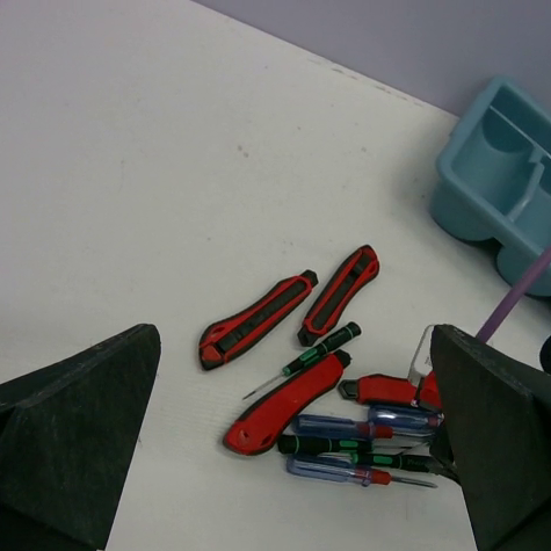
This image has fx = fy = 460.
hmm, the screwdriver @ 327,469... left of my hand or right?
With the gripper as reference, the screwdriver @ 327,469 sits to the right.

Estimate how much forward motion is left before the fingertips come level with the screwdriver @ 327,469.
The gripper's remaining advance to be level with the screwdriver @ 327,469 is 4.9 centimeters.

